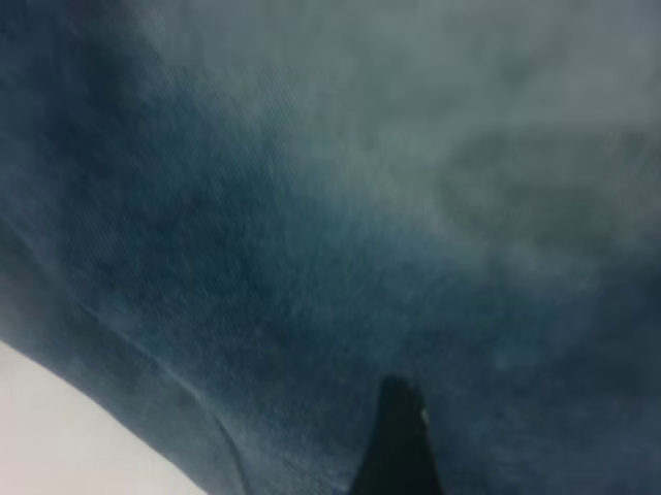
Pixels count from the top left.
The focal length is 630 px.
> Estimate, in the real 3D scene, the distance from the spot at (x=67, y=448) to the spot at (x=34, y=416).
0.014 m
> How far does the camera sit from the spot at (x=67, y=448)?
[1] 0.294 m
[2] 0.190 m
2
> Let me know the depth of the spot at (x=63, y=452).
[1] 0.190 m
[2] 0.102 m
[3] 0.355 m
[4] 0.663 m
1
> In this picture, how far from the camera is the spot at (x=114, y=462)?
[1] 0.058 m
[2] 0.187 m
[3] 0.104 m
2
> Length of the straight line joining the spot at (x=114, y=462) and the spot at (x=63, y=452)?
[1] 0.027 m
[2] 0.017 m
2
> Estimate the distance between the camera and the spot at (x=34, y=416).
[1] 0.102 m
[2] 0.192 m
2
